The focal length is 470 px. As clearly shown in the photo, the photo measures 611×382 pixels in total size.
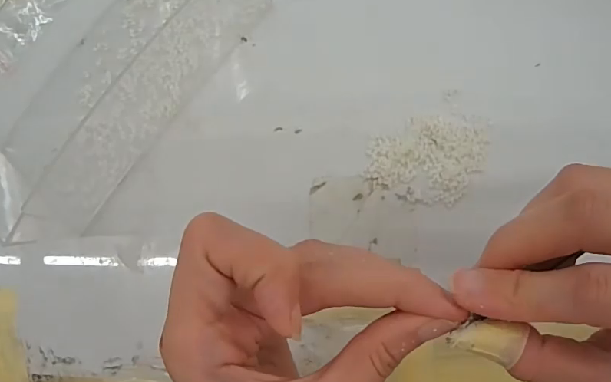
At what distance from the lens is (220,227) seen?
0.392ft

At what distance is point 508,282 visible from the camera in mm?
124

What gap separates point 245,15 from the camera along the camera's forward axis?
24.6 centimetres

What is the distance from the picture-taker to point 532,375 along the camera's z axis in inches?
4.82

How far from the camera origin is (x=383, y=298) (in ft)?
0.446

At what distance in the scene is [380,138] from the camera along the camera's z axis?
0.784 feet
